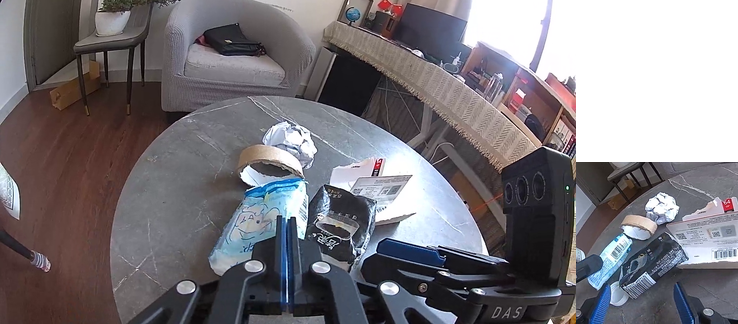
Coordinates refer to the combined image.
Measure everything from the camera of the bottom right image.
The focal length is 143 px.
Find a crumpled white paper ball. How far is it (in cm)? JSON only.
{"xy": [662, 207], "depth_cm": 19.0}
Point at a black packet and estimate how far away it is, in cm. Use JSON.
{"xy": [654, 263], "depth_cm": 13.0}
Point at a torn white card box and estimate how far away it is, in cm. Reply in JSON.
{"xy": [712, 240], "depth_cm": 13.2}
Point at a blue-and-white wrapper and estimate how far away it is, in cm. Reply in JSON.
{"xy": [610, 258], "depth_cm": 16.3}
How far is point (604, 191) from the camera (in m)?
2.408
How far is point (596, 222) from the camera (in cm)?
185.7
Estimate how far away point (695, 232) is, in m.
0.134
